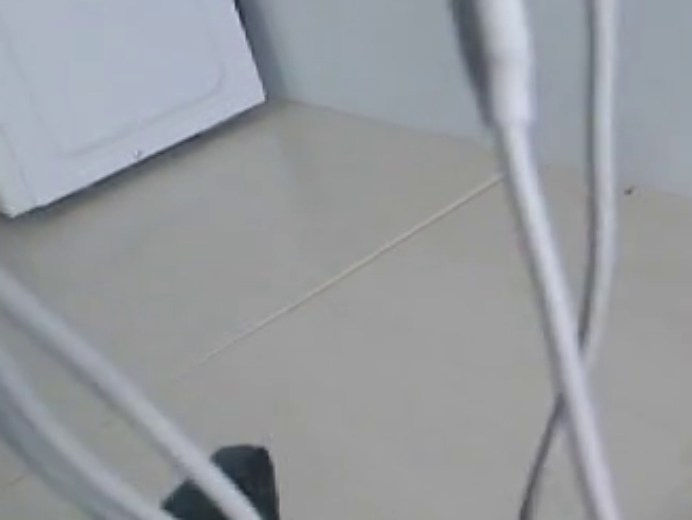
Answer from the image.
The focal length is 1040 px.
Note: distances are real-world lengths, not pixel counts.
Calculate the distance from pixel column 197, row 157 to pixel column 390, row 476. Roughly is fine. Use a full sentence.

From pixel column 197, row 157 to pixel column 390, row 476 it is 60 cm.

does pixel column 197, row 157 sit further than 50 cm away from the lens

Yes

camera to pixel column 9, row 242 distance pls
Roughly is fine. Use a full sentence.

In camera coordinates, pixel column 9, row 242 has a depth of 105 cm.

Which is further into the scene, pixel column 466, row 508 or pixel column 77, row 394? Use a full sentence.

Of the pair pixel column 466, row 508 and pixel column 77, row 394, the one farther out is pixel column 77, row 394.

